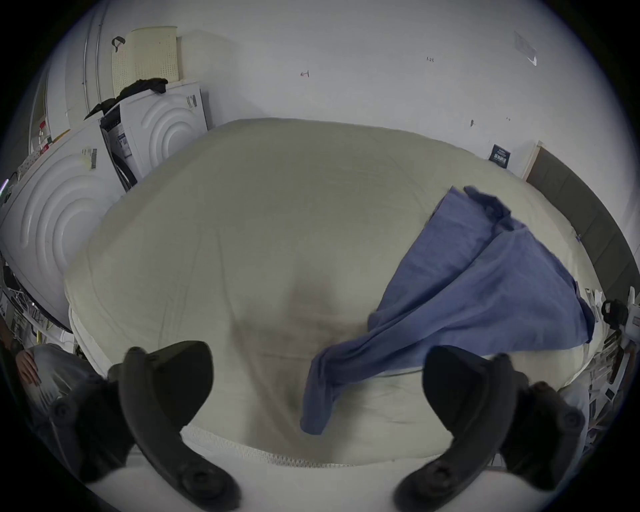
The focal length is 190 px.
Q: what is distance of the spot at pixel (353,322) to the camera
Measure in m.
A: 0.180 m.
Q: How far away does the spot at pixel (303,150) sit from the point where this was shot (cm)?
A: 45.6 cm.
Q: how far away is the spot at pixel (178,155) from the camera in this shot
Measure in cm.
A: 52.6 cm.
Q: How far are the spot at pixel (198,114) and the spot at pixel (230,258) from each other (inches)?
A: 43.4 in.
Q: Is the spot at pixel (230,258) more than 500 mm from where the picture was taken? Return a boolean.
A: False
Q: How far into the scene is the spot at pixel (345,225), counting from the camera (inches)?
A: 10.5 in.
